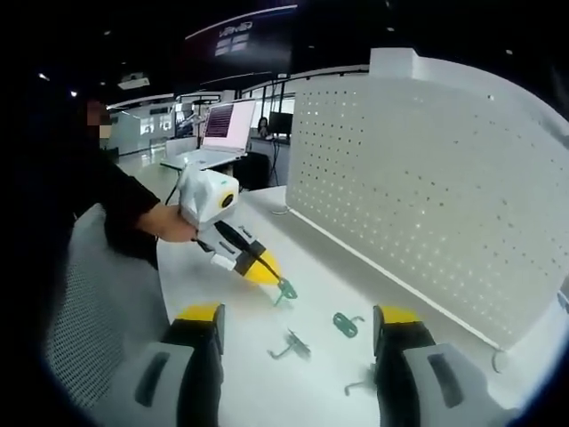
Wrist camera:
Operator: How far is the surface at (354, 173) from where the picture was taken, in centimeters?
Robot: Looks like 35.3 centimeters.
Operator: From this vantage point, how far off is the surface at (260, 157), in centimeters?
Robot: Looks like 254.3 centimeters.
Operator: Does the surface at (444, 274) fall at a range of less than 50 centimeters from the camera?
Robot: Yes.
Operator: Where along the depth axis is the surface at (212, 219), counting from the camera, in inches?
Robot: I'd estimate 9.1 inches.
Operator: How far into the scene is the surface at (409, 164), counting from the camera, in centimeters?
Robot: That's 25.9 centimeters.
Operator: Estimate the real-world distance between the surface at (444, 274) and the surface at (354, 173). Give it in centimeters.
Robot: I'd say 25.8 centimeters.
